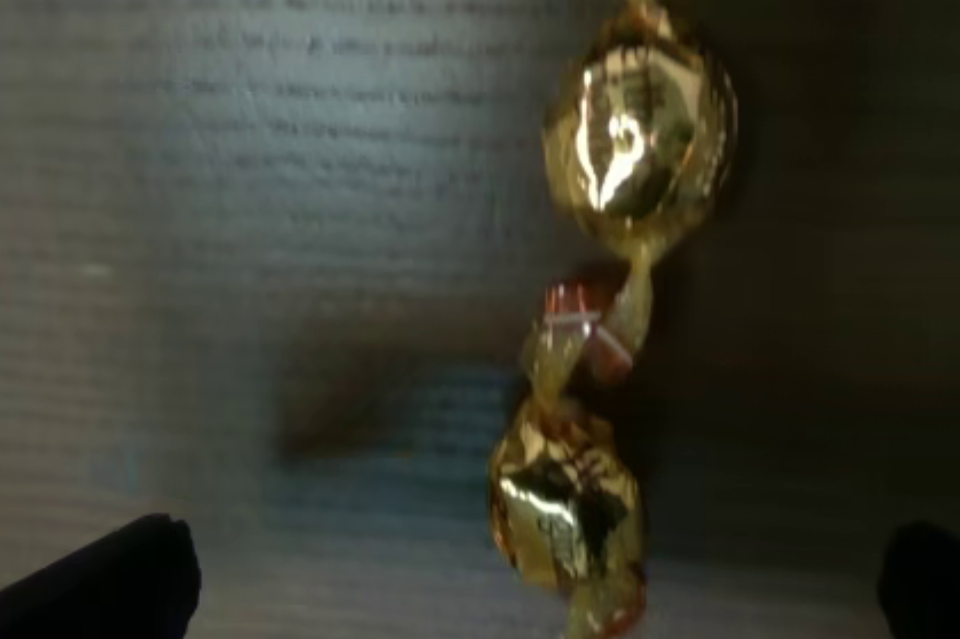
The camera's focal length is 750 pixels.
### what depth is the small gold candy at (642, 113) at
Around 8.4 cm.

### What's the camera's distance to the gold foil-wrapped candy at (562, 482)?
Roughly 9.6 cm.

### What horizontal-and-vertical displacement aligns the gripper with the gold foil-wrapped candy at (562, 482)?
It needs 0.1 cm right and 0.7 cm up.

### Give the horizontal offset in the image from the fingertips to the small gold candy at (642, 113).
Maybe 0.9 cm right.

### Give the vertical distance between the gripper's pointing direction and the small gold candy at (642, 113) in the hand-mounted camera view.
Approximately 5.2 cm up.

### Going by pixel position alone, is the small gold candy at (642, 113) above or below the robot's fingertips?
In the picture, the small gold candy at (642, 113) is above the robot's fingertips.

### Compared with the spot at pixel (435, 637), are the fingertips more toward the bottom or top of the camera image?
The fingertips are nearer the top of the camera image than the spot at pixel (435, 637).

